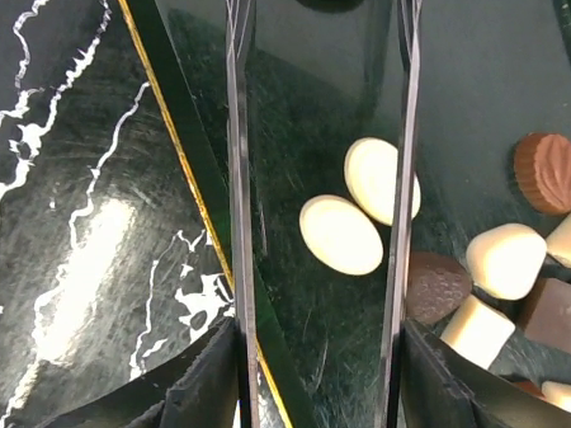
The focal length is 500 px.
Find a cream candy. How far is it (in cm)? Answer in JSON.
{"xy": [339, 235], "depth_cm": 20.5}
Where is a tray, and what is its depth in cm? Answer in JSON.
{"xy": [528, 48], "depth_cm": 21.1}
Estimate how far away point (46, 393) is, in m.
0.21
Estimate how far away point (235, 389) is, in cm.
13.4
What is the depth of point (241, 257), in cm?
13.7
